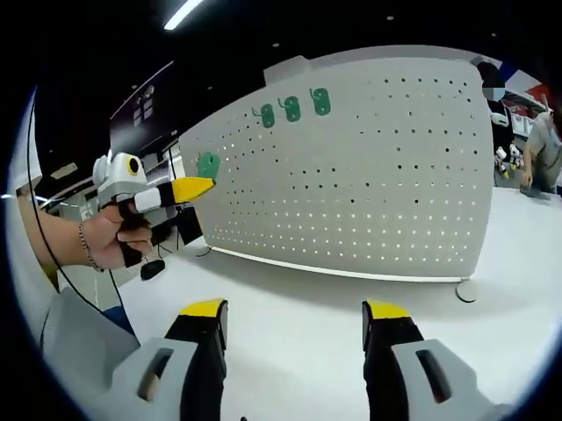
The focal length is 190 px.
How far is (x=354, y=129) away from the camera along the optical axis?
0.790ft

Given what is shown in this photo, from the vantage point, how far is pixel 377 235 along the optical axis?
285 mm

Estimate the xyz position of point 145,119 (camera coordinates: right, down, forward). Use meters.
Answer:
(-0.640, -0.421, 0.541)

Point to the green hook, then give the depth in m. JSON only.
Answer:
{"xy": [208, 164], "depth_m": 0.200}

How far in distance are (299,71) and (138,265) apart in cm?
305.0

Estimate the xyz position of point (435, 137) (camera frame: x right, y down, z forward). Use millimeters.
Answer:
(201, -109, 183)

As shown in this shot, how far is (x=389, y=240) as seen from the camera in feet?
0.908

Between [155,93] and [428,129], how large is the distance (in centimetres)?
91.1

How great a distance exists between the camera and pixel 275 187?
0.349m

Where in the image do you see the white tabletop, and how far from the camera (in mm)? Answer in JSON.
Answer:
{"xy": [307, 307], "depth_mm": 287}

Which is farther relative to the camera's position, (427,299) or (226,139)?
(226,139)

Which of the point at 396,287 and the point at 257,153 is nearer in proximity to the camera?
the point at 396,287

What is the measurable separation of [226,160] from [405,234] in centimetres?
38.6

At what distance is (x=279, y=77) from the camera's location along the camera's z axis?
2.371 meters

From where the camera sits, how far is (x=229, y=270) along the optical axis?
434 millimetres

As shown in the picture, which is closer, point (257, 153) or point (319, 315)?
point (319, 315)

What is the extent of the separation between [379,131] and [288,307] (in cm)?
31.7

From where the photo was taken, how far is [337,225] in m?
0.316

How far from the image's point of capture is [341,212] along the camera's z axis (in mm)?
303
